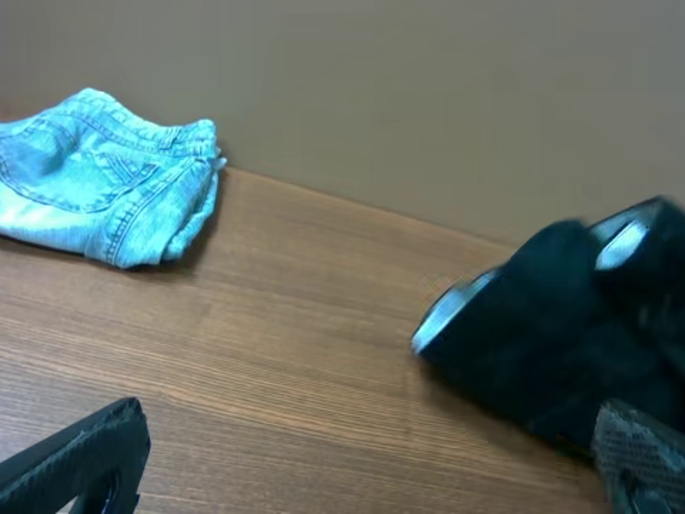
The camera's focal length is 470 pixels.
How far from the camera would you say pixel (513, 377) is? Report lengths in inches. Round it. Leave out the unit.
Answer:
12
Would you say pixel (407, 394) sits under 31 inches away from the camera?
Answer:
yep
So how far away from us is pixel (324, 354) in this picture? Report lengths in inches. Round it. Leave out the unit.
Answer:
14
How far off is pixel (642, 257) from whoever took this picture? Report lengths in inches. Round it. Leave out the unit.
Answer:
9
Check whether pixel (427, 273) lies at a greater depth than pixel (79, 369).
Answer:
yep
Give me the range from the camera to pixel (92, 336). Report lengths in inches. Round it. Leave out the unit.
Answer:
13
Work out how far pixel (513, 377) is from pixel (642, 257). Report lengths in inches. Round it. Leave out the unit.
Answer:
4
